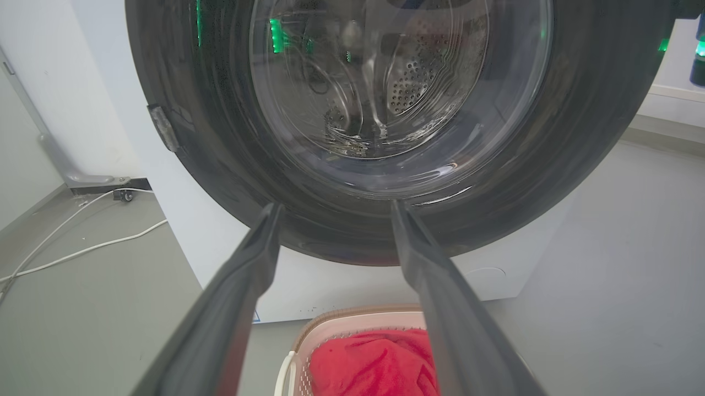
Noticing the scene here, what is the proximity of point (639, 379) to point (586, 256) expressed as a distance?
309mm

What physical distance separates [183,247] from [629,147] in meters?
1.726

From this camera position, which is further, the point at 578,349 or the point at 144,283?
the point at 144,283

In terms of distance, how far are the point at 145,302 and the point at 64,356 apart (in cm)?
16.4

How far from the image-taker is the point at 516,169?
316 millimetres

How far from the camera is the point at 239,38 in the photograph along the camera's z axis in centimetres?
25.3

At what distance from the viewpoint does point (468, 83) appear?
13.33 inches

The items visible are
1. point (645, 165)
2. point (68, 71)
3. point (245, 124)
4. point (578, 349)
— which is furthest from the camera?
point (645, 165)

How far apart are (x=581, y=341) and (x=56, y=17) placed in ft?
4.753

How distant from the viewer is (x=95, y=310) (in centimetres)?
59.0

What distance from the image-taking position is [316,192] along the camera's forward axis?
33.6cm

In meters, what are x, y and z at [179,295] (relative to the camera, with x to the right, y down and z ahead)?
(-0.393, 0.245, 0.618)

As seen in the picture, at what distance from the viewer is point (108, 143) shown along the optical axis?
87.8 cm

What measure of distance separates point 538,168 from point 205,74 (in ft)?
1.210

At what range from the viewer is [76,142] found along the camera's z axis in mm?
864

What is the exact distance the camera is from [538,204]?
327 mm

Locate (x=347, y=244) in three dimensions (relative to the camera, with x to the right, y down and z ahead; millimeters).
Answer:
(-2, 72, 358)

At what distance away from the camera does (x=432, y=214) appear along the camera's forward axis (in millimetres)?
342

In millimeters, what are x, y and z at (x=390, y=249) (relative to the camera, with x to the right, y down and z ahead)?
(55, 79, 361)

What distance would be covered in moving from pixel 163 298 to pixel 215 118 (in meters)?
0.553

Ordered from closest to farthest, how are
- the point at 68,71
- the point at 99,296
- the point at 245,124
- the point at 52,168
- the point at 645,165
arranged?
the point at 245,124 < the point at 99,296 < the point at 68,71 < the point at 52,168 < the point at 645,165

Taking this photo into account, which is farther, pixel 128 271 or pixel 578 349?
pixel 128 271

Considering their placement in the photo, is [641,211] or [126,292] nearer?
[126,292]
